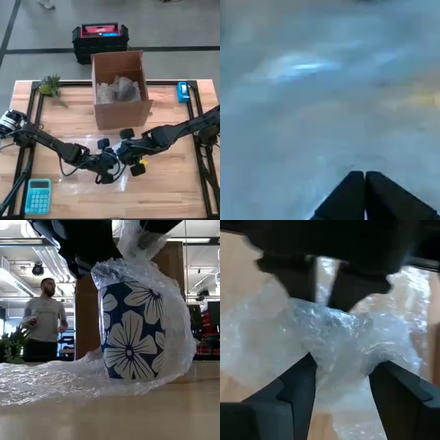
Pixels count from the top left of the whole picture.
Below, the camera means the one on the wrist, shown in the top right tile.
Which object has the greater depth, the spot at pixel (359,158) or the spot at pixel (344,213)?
The spot at pixel (359,158) sits farther back.
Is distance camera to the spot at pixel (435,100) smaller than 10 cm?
nope
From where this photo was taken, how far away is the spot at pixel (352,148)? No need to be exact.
I'd say 25 cm.
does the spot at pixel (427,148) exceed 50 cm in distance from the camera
nope
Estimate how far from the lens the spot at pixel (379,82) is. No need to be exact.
29 cm, roughly.
